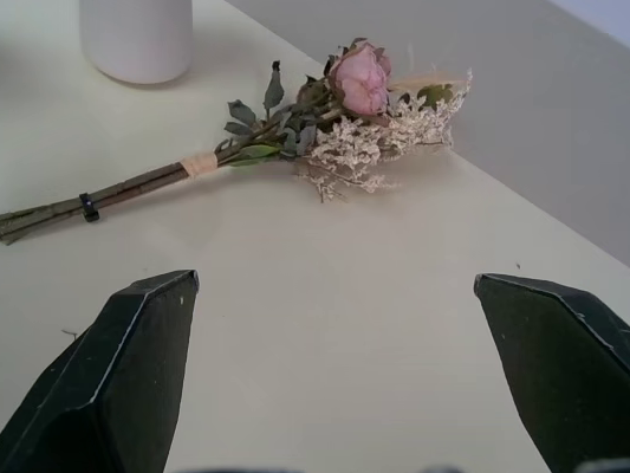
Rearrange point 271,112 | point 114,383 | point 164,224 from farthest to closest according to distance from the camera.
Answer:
1. point 271,112
2. point 164,224
3. point 114,383

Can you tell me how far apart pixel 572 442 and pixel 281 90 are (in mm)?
341

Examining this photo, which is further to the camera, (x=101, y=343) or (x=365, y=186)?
(x=365, y=186)

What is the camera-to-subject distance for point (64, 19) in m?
0.371

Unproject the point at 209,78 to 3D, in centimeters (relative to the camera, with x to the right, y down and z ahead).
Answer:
(-8.7, -13.1, 38.4)

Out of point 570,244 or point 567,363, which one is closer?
point 567,363

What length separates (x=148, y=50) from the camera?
325mm

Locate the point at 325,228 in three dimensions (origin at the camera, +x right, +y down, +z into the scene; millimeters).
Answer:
(7, -5, 335)

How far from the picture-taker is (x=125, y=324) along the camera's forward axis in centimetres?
6.8

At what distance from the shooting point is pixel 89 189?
0.291m

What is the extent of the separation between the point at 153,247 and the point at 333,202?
0.136m

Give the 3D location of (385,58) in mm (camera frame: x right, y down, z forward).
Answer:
(50, -126, 333)

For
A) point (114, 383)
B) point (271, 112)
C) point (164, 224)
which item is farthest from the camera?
point (271, 112)

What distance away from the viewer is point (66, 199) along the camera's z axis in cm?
28.2

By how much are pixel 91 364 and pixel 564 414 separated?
0.072 metres

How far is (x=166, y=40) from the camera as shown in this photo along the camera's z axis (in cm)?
32.8

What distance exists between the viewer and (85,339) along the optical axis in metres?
0.066

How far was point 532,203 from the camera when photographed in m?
0.431

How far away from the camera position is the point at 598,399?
0.067 metres

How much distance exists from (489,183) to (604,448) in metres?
0.387

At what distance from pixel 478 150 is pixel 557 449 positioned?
1.328 feet

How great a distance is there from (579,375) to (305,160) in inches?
12.09

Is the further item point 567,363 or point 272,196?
point 272,196
